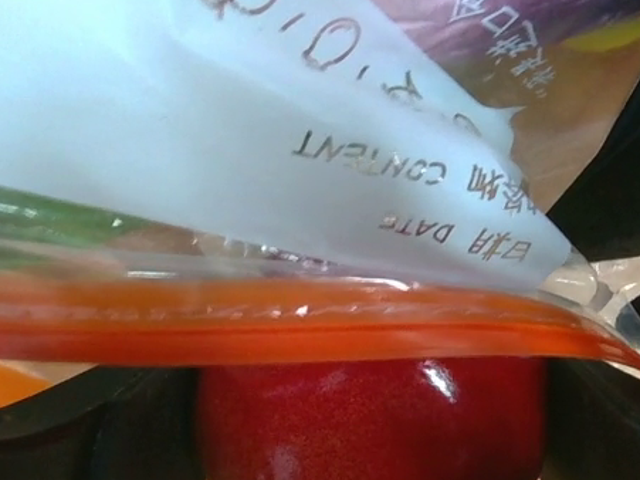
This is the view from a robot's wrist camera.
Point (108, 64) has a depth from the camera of 0.071 metres.
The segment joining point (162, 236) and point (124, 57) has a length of 0.027 metres.
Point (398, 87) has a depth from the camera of 0.080 metres.
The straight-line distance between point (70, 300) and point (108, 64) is 0.036 metres.
